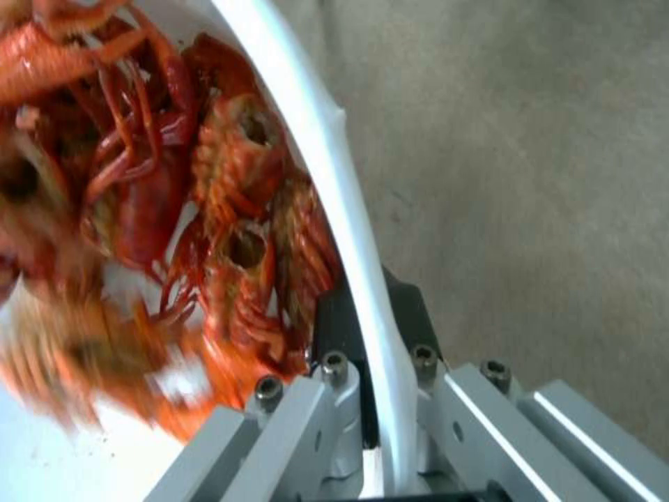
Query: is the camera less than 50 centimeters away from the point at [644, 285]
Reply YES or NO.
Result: NO
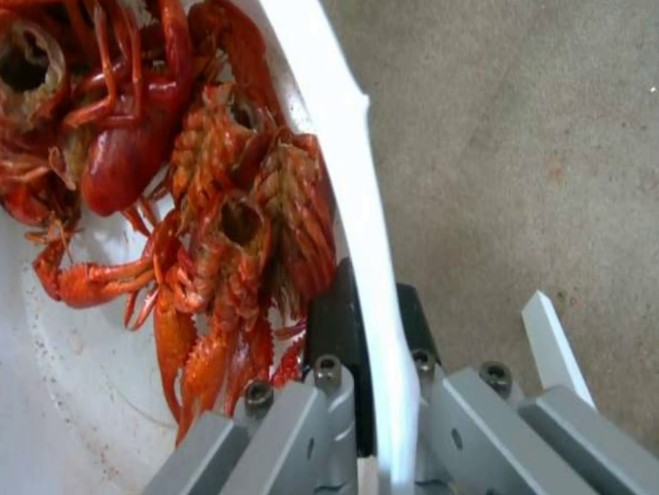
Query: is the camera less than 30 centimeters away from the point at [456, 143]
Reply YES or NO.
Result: NO
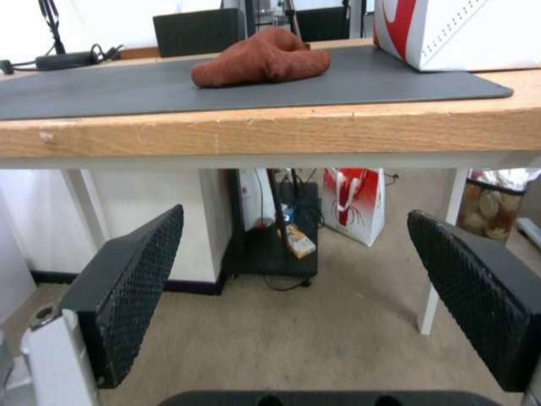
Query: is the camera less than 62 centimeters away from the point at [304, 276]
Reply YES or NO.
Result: NO
